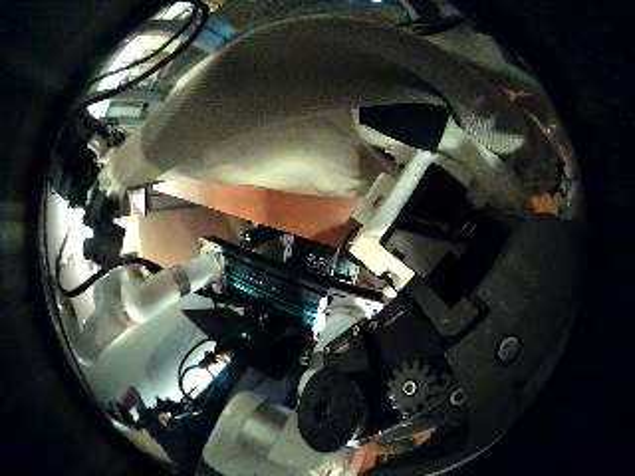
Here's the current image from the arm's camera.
Depth to the surface at (233, 300), please.
46.4 centimeters.

How far back from the lens is the surface at (221, 318)?
Roughly 42.5 centimeters.

Could you figure out which of the surface at (338, 330) and the surface at (320, 312) is farther away?
The surface at (320, 312).

How far into the scene is the surface at (296, 229), counting from the camera?
I'd say 27.0 centimeters.

how far away is the surface at (332, 240) from the camera in this shot
Roughly 25.1 centimeters.

